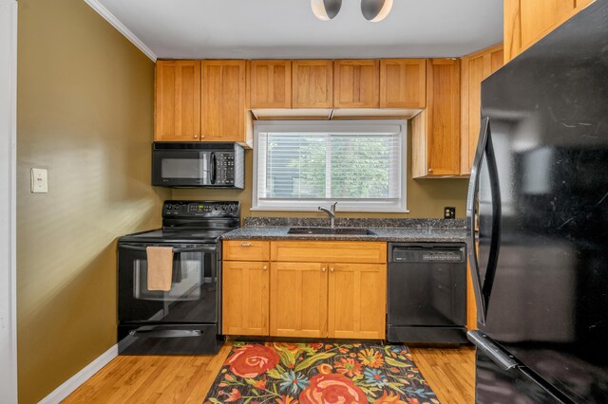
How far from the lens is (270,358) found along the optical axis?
219 cm

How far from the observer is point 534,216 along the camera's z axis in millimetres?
760

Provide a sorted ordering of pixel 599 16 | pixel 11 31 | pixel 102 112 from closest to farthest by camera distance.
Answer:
1. pixel 599 16
2. pixel 11 31
3. pixel 102 112

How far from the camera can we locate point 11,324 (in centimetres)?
145

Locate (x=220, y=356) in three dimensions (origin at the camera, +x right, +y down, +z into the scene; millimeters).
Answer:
(-621, 1154, 2242)

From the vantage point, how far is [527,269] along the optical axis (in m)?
0.78

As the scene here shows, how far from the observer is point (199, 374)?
2020 mm

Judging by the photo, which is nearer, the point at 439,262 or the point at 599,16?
the point at 599,16

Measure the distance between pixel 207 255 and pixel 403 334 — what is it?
1.61m

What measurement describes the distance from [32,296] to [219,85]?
2.00 metres

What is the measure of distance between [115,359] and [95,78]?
6.55 ft

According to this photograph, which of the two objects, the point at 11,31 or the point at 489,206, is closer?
the point at 489,206

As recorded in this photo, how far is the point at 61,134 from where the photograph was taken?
5.73 feet

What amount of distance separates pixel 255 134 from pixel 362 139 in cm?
108

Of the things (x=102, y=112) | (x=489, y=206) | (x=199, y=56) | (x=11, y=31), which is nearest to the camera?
(x=489, y=206)

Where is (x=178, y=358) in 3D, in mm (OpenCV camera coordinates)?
(-929, 1161, 2215)

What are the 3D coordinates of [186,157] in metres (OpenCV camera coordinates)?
(-1.05, -0.39, 2.67)

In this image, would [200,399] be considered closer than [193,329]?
Yes

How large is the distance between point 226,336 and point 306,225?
3.96 feet

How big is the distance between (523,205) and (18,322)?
7.20 ft

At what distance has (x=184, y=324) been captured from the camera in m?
2.25

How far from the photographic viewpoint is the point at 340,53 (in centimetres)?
257

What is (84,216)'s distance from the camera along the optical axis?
1916 millimetres
